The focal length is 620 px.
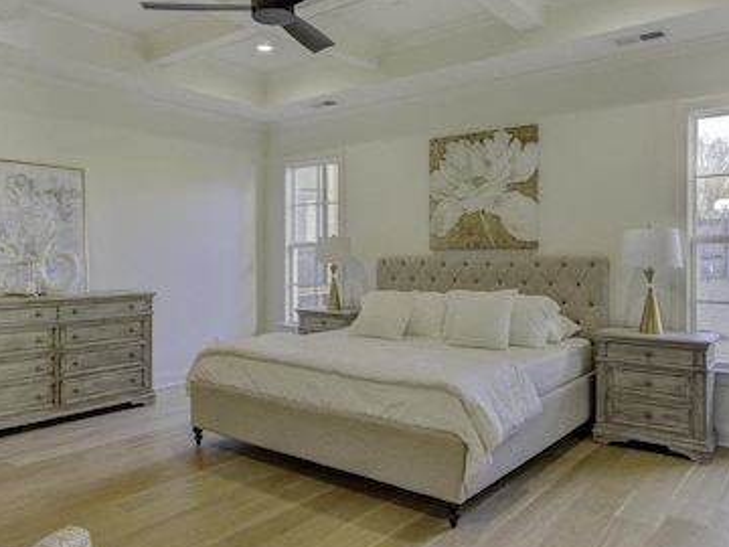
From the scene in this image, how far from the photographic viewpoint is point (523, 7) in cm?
406

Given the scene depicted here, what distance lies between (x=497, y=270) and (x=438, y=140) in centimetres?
131

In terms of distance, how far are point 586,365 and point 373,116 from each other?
3097mm

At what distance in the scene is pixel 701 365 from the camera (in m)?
3.92

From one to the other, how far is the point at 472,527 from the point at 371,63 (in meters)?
3.79

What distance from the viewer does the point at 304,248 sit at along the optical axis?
22.5 ft

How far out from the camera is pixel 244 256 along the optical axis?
6800mm

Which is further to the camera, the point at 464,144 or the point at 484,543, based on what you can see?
the point at 464,144

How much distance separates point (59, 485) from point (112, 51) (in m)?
3.27

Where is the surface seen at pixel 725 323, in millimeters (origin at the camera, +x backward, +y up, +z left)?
(-4320, -339, -2489)

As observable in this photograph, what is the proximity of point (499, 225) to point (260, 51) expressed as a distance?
259 centimetres

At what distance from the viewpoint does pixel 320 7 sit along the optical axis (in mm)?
4045

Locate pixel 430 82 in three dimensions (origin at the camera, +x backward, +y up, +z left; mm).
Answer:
(-5285, 1648, -562)

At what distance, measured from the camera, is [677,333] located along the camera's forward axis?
4.29m

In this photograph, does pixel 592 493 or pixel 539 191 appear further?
pixel 539 191

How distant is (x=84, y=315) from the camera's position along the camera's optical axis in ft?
15.9

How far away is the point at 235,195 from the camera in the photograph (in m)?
6.66

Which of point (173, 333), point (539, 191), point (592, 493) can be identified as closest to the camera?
point (592, 493)

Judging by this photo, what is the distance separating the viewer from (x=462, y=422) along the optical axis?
3.01 m

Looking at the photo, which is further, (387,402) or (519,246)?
(519,246)

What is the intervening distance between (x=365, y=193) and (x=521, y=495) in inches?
137

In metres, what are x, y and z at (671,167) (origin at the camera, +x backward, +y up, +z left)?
(-4.42, 0.76, -2.18)

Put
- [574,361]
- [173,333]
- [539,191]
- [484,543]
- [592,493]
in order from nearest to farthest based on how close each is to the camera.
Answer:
[484,543] < [592,493] < [574,361] < [539,191] < [173,333]
